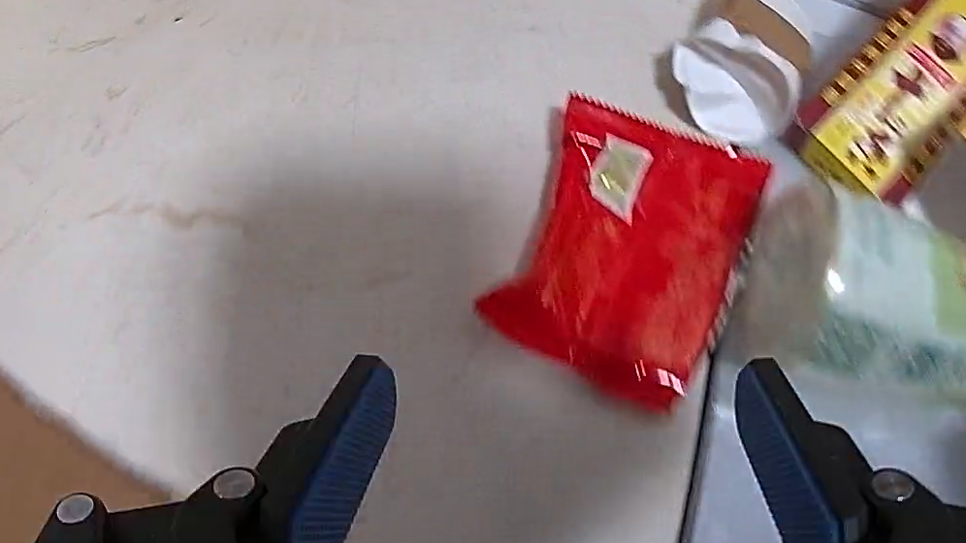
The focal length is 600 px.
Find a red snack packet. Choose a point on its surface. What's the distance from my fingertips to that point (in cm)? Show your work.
Where the fingertips would meet: pixel (569, 368), depth ≈ 13.1 cm
Red snack packet: pixel (624, 290), depth ≈ 20.7 cm
Ahead = object depth − fingertip depth = 20.7 − 13.1 = 7.6 cm
Right of the fingertips ≈ 1.9 cm
Down from the fingertips ≈ -0.8 cm
Straight-line distance = √(ahead² + right² + down²) = √(7.6² + 1.9² + (-0.8)²) = 7.9 cm
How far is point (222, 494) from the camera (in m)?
0.07
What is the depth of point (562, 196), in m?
0.22
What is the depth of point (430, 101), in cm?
27.0
